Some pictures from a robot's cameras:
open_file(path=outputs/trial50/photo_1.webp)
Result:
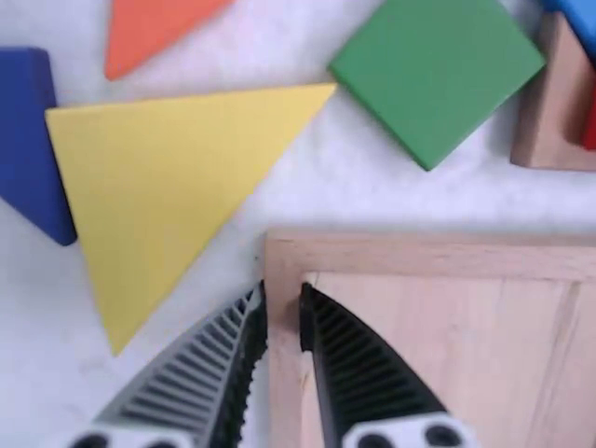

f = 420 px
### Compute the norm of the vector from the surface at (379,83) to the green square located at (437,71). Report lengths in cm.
1.3

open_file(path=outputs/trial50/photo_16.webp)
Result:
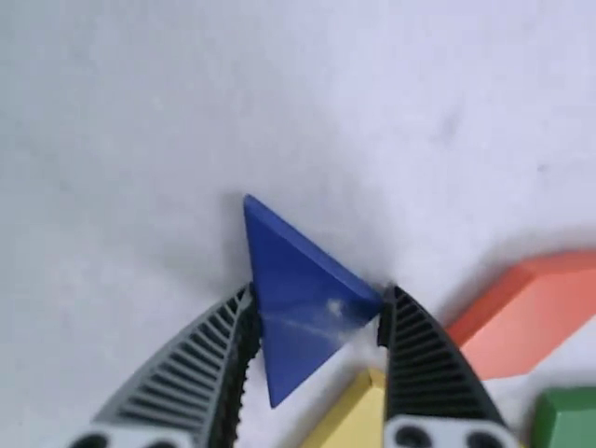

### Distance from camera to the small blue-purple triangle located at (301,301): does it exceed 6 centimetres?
yes

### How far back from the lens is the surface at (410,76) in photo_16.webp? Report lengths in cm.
9.8

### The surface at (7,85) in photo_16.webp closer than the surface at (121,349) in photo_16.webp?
yes

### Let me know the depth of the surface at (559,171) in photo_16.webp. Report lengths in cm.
10.7

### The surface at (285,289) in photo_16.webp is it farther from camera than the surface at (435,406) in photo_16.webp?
yes

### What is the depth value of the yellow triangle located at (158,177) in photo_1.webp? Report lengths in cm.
10.1

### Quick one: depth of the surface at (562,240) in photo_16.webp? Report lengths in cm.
11.5

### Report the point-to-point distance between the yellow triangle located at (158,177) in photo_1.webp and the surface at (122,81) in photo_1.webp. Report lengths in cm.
2.5

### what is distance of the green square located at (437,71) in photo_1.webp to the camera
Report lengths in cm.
9.4

